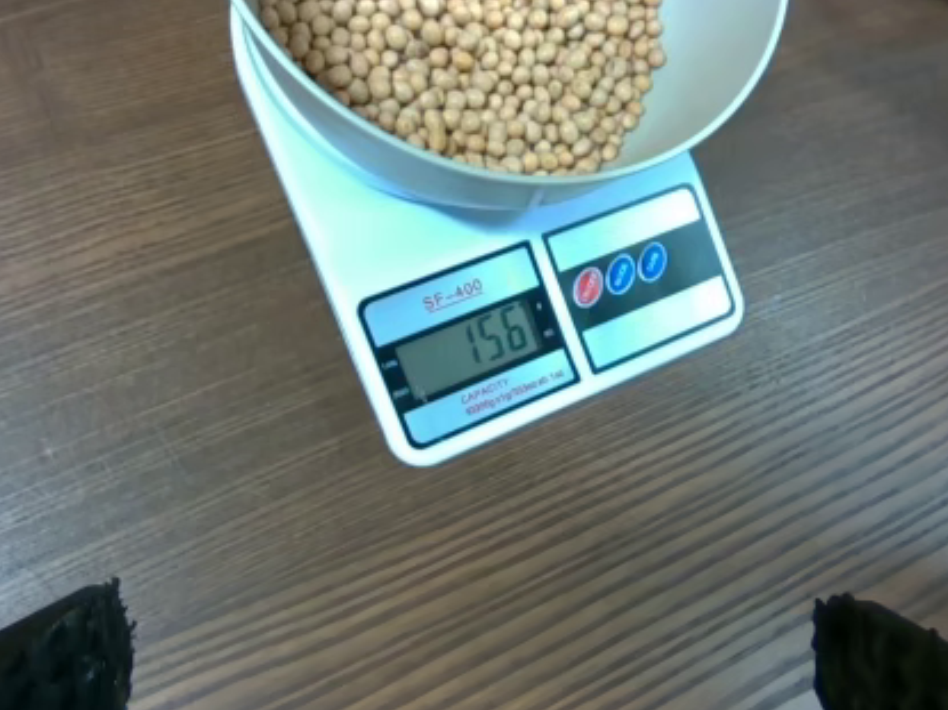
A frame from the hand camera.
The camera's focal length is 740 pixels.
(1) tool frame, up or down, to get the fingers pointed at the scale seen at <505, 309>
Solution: down
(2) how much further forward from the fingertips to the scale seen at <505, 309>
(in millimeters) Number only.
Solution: 179
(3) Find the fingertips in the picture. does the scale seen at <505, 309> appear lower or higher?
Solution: higher
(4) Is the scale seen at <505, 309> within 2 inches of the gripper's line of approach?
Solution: yes
